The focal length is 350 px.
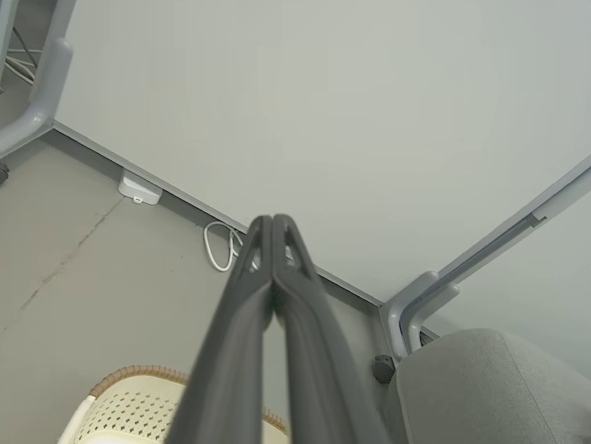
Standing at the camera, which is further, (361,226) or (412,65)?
(361,226)

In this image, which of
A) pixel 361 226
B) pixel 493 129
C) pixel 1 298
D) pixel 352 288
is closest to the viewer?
pixel 1 298

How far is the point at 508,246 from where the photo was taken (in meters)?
0.837

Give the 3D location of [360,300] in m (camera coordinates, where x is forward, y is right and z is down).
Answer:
(1.056, 0.194, 0.233)

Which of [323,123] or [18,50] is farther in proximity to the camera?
[18,50]

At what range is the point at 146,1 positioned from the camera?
0.551 metres

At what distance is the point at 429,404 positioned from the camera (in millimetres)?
629

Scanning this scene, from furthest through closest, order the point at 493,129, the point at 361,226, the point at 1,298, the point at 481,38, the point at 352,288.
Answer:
1. the point at 352,288
2. the point at 361,226
3. the point at 493,129
4. the point at 481,38
5. the point at 1,298

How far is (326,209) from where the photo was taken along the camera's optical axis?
0.793 meters

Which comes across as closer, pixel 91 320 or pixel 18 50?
pixel 91 320

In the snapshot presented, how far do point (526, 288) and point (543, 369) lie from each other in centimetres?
38.5

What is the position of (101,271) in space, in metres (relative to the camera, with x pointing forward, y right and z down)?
(0.615, -0.349, 0.088)

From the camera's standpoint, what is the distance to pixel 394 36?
22.72 inches

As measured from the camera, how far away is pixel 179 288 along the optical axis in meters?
0.696

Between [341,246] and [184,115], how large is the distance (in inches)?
18.45

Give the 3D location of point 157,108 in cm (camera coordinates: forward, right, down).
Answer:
(66.1, -27.1, -22.4)

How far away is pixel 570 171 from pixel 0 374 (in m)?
1.040

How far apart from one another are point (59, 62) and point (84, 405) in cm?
59.9

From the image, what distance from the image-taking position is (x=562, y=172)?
0.722 meters

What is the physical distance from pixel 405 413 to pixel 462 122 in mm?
556

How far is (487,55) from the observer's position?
0.591 meters

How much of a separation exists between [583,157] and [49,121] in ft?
3.563

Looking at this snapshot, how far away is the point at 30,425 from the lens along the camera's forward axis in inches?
16.54
